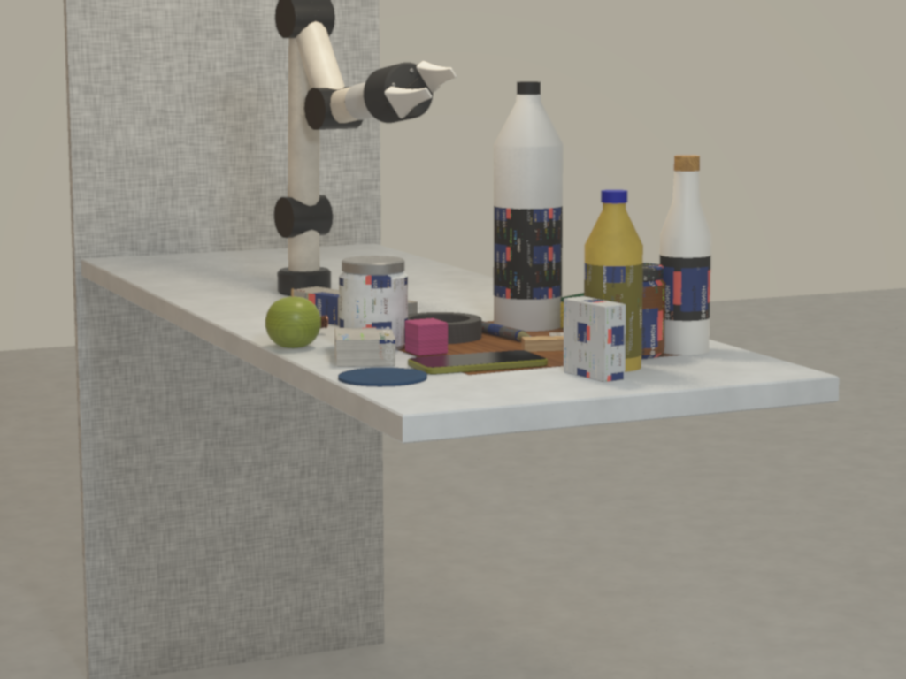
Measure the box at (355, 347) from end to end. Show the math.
Actual span ≈ 6.8 cm
Opposite edges: (334, 347), (395, 347)
Apparent span = 395 - 334 = 61 px
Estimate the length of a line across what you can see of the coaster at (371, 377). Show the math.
Actual span ≈ 9.7 cm
Opposite edges: (338, 377), (426, 377)
Apparent span = 426 - 338 = 88 px
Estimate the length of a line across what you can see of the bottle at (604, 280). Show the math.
Actual span ≈ 6.4 cm
Opposite edges: (584, 280), (641, 280)
Apparent span = 641 - 584 = 57 px
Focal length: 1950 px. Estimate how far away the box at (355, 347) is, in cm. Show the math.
Depth = focal length * actual span / apparent span = 1950 * 6.8 / 61 = 217.4 cm
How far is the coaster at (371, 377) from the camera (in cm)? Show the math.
Depth = focal length * actual span / apparent span = 1950 * 9.7 / 88 = 214.9 cm
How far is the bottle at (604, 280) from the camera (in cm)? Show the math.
Depth = focal length * actual span / apparent span = 1950 * 6.4 / 57 = 218.9 cm
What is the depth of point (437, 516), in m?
4.44
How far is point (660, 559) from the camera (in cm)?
408.6
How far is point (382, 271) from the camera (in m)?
2.30
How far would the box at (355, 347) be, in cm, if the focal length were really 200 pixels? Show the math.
Depth = focal length * actual span / apparent span = 200 * 6.8 / 61 = 22.3 cm
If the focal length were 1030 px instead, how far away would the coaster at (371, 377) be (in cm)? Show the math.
Depth = focal length * actual span / apparent span = 1030 * 9.7 / 88 = 113.5 cm
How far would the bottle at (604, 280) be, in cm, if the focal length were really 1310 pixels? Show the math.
Depth = focal length * actual span / apparent span = 1310 * 6.4 / 57 = 147.1 cm
